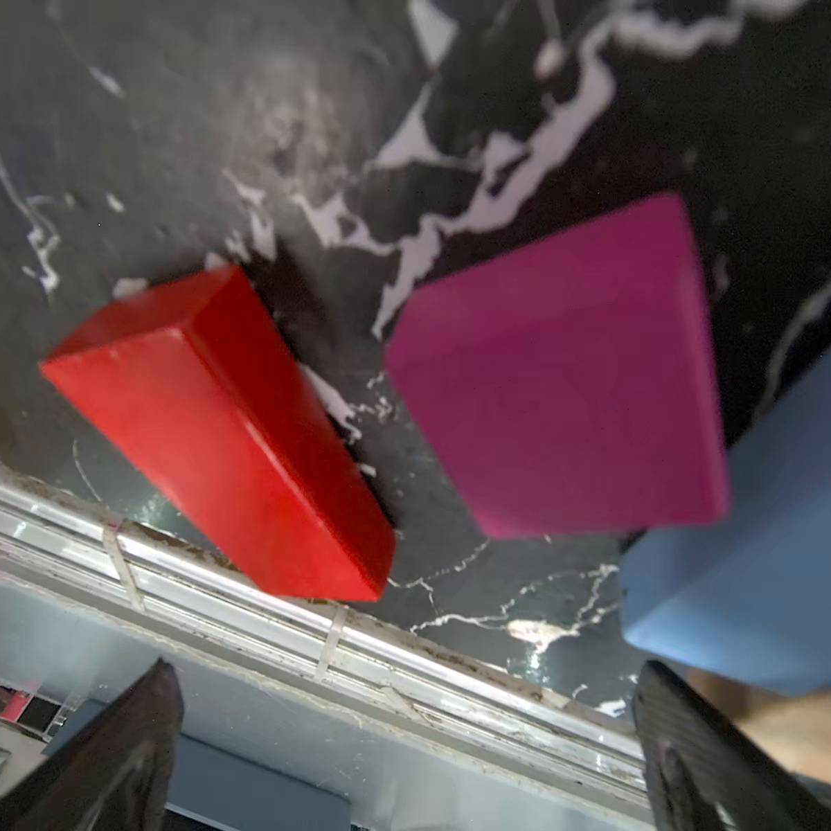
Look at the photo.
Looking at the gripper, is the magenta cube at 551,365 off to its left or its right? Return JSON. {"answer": "right"}
